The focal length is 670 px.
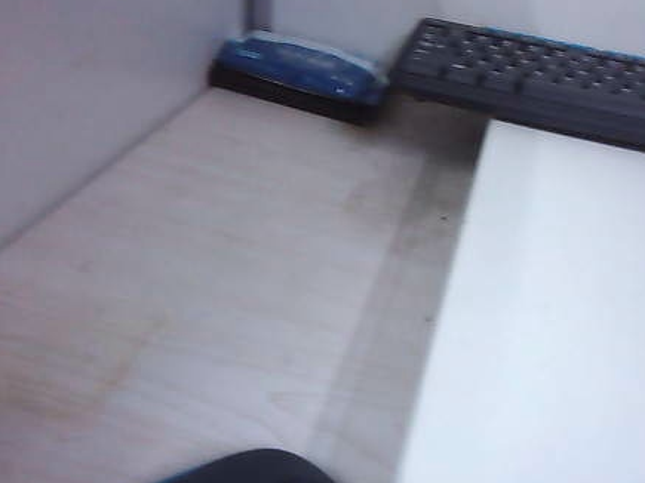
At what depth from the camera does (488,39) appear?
0.494 metres

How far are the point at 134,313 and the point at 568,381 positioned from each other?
7.88 inches

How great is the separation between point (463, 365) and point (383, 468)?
0.188 ft

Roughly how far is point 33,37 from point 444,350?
25.6 centimetres

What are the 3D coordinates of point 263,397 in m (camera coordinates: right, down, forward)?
(-0.025, 0.067, 0.287)

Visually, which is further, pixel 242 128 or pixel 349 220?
pixel 242 128

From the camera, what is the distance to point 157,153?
457 mm

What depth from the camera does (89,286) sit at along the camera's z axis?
340mm

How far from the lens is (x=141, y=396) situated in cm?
28.4

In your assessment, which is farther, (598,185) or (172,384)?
(598,185)

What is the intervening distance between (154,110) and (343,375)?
0.853 ft

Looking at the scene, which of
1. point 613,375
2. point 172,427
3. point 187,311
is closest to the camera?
point 613,375

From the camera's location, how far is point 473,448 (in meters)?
0.207

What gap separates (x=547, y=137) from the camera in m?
0.413

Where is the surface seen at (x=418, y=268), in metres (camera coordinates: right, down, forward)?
(0.054, 0.015, 0.377)

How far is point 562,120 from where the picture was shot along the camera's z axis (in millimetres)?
408

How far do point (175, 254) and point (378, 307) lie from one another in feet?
0.368

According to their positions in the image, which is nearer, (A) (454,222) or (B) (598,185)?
(B) (598,185)

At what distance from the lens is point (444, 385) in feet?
0.751

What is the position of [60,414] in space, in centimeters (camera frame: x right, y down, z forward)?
(-10.3, 6.8, 27.4)

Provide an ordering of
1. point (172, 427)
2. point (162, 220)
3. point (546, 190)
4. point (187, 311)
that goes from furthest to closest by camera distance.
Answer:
1. point (162, 220)
2. point (546, 190)
3. point (187, 311)
4. point (172, 427)

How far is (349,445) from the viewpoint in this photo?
10.59 inches

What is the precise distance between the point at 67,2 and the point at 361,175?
19.6 cm
